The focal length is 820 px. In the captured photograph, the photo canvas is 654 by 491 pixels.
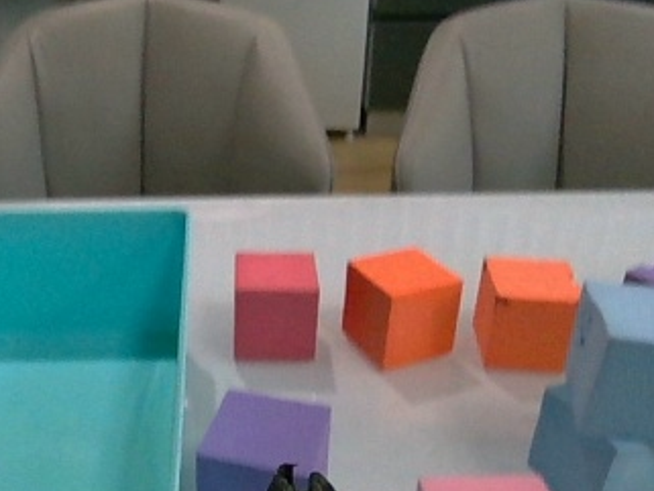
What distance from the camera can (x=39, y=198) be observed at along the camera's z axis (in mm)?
1013

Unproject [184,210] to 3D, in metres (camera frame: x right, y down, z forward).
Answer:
(-0.100, -0.024, 0.561)

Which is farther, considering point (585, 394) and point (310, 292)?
point (310, 292)

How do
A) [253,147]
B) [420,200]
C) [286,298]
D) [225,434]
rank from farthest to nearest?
1. [253,147]
2. [420,200]
3. [286,298]
4. [225,434]

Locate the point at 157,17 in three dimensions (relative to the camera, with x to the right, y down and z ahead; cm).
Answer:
(-22.0, -29.6, 105.4)

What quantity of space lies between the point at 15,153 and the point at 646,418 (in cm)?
80.6

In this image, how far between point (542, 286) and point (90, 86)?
0.680 m

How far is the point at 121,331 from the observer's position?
591 mm

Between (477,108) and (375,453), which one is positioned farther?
(477,108)

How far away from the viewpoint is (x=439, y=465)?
0.501 metres

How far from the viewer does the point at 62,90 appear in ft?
3.357

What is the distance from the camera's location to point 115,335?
0.589m

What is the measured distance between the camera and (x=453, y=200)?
2.924ft

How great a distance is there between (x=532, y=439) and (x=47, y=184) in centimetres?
72.5

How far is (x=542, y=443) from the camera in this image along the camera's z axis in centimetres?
48.4

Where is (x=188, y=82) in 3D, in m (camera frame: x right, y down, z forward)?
(-0.178, -0.208, 1.041)

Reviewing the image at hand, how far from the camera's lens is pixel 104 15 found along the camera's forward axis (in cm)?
103.8

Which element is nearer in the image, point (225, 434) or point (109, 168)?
point (225, 434)

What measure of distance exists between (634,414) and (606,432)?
0.018 meters

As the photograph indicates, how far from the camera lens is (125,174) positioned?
3.461 feet

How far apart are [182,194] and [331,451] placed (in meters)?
0.611

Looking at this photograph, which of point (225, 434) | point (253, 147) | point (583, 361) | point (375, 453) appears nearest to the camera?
point (225, 434)

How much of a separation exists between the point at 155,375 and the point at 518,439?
0.794ft
